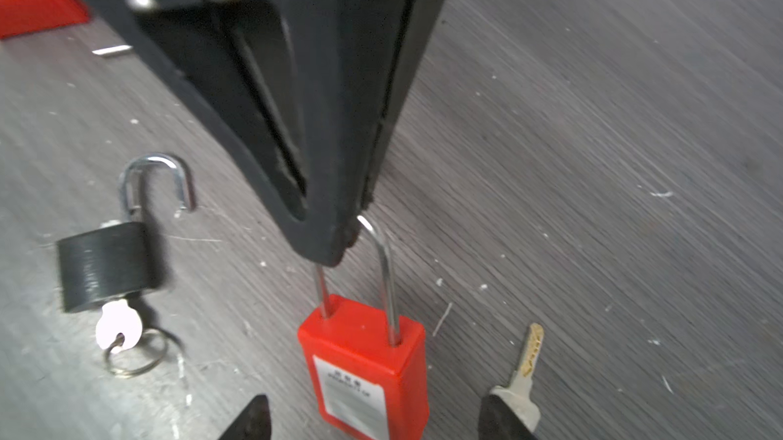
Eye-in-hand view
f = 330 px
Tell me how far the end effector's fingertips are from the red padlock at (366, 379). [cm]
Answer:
0.8 cm
